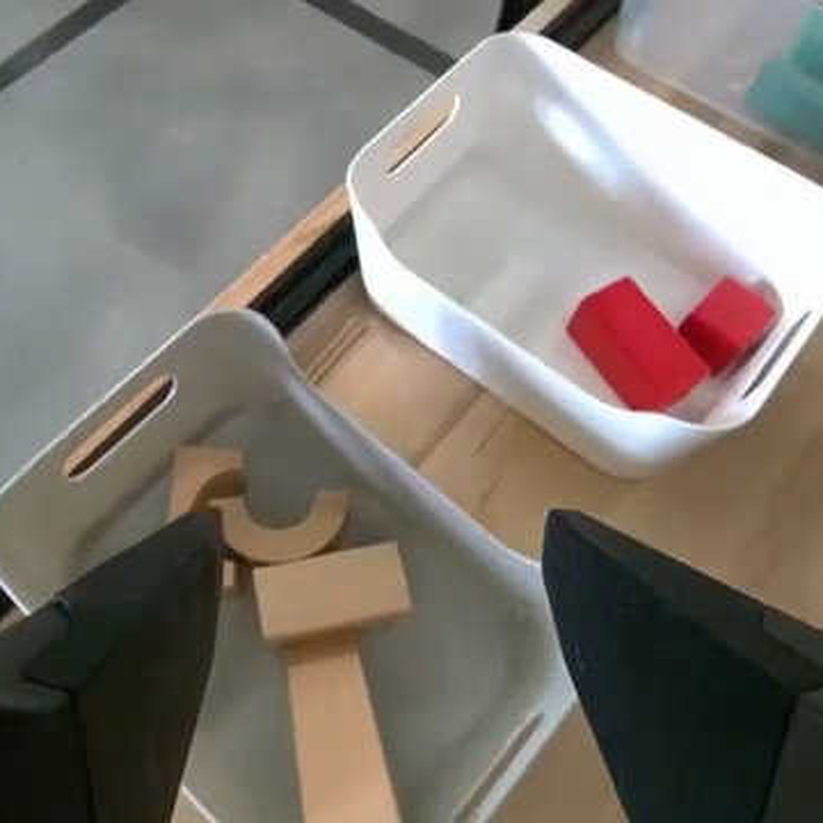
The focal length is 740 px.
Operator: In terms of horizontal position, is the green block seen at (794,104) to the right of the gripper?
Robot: yep
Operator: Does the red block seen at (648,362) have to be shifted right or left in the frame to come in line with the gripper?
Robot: left
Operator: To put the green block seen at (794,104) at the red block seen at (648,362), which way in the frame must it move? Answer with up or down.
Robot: down
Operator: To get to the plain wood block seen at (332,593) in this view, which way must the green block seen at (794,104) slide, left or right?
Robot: left
